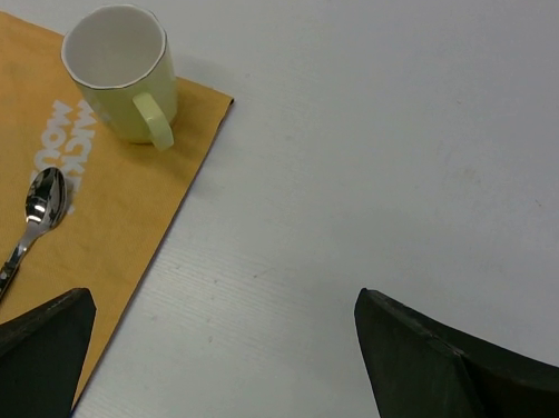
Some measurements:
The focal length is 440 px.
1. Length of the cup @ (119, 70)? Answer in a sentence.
In the real world, the longest dimension of the cup @ (119, 70) is about 0.124 meters.
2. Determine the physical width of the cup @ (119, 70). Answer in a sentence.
To fit around the cup @ (119, 70), the fingers should spread 0.077 meters.
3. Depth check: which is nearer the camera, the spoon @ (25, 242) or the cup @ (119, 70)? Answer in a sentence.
Between the spoon @ (25, 242) and the cup @ (119, 70), the one closer to the camera is the cup.
